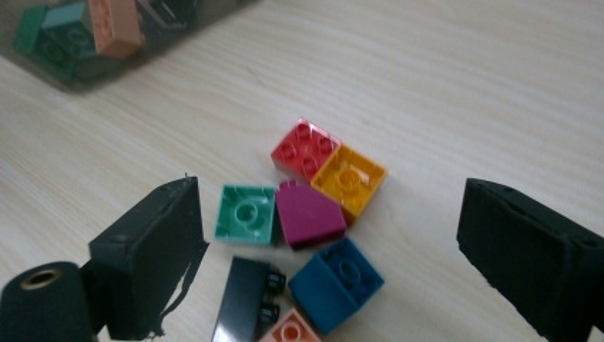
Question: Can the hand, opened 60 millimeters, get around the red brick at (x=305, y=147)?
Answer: yes

